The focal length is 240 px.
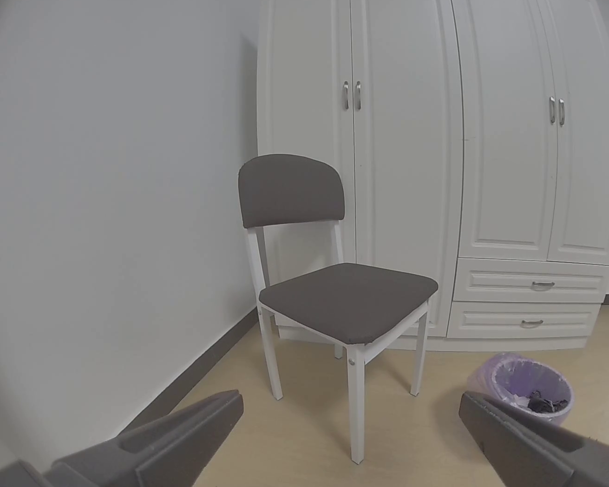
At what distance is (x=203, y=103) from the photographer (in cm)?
95.7

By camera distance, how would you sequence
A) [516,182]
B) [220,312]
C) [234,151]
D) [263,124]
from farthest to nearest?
[234,151], [220,312], [263,124], [516,182]

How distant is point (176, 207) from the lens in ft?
2.86

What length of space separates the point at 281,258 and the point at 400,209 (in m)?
0.54

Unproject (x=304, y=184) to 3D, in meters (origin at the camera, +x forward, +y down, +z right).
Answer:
(0.741, -0.180, -0.001)

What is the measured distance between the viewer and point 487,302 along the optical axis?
778 millimetres

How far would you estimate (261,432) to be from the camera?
2.029ft

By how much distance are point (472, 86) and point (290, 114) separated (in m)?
0.69

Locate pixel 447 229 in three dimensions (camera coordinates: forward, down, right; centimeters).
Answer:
(79.7, -6.3, 52.2)

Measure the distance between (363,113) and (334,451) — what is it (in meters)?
1.12

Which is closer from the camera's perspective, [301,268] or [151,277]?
[151,277]

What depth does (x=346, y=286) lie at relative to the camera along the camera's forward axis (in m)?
0.62

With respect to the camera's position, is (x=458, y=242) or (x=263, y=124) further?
(x=263, y=124)

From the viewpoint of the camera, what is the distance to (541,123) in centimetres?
58.8

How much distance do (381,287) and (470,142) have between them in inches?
24.92

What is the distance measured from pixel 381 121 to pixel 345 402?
1013mm

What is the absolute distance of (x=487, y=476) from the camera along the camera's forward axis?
1.045ft

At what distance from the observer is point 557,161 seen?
587 mm

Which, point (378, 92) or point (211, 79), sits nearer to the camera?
point (378, 92)

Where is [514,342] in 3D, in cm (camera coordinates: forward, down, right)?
(75.1, 42.1, 92.3)

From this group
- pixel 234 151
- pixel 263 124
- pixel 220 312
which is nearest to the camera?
pixel 263 124

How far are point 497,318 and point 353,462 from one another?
2.639 feet

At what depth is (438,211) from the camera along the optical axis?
31.37 inches
